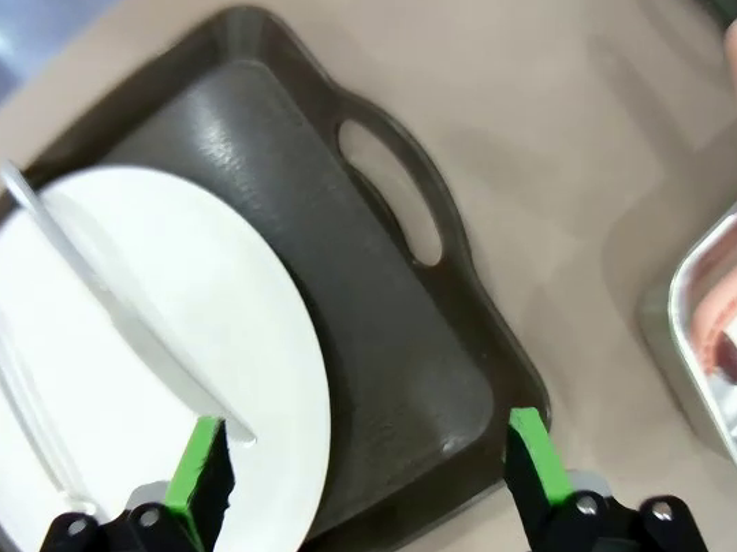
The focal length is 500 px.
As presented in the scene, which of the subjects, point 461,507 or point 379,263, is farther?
point 379,263

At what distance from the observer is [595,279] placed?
9.38 inches

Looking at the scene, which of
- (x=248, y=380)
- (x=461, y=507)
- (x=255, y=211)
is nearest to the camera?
(x=461, y=507)

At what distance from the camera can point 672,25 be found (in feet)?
0.815

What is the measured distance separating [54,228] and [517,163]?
25.5 centimetres

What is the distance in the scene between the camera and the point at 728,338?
0.609 ft

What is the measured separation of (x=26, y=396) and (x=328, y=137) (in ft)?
0.761

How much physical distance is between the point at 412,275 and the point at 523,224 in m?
0.063

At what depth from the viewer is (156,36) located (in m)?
0.277

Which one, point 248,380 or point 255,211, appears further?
point 255,211

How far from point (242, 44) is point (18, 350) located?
22.3 centimetres

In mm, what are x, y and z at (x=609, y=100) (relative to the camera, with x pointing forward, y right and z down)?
(247, 136, -100)

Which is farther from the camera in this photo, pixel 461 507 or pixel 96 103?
pixel 96 103

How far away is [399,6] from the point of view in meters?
0.264

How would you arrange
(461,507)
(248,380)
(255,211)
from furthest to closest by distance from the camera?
(255,211), (248,380), (461,507)

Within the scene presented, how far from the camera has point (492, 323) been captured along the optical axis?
21.7 cm

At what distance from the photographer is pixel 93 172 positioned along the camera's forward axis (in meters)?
0.245

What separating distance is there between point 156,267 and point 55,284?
0.070 m

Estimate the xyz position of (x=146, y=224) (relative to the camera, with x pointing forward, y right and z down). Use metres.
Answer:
(0.240, -0.115, -0.027)

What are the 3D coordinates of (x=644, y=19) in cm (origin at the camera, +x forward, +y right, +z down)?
(25.0, 17.4, -16.2)

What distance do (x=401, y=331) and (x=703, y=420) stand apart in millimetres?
160

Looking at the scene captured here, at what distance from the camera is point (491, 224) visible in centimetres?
24.6

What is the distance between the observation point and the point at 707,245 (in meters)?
0.181
